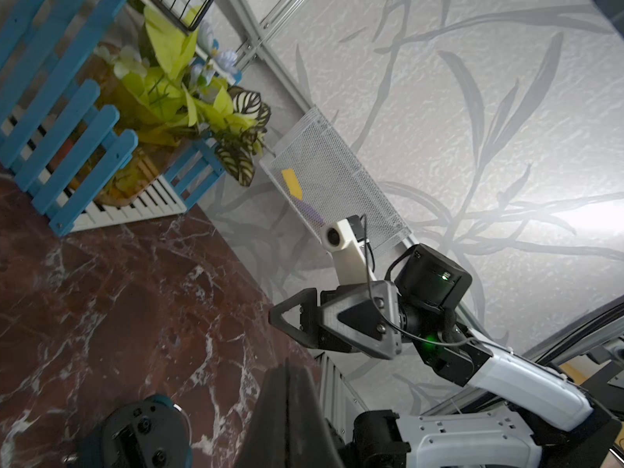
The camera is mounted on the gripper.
In terms of depth, which comes first from the camera: the alarm @ [141, 433] or pixel [555, 220]? Answer in JSON. -> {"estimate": "alarm @ [141, 433]"}
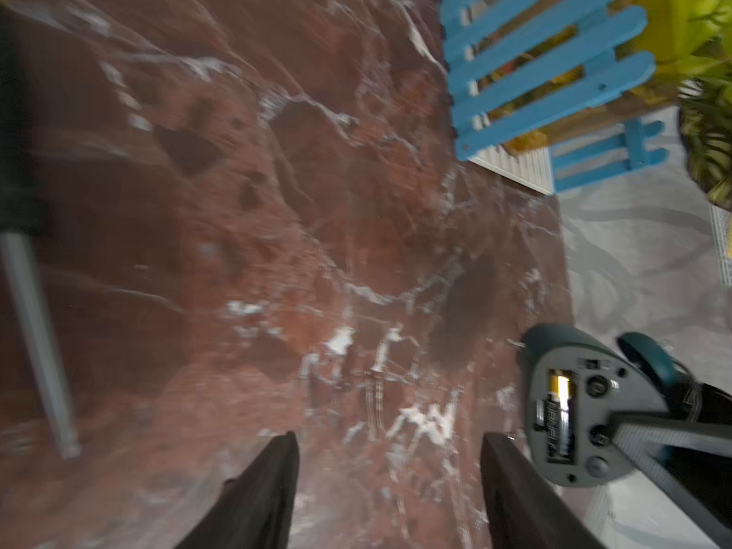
In terms of depth, which comes first from the camera: the battery @ [555, 420] or pixel [469, 101]? Answer in JSON. -> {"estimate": "battery @ [555, 420]"}
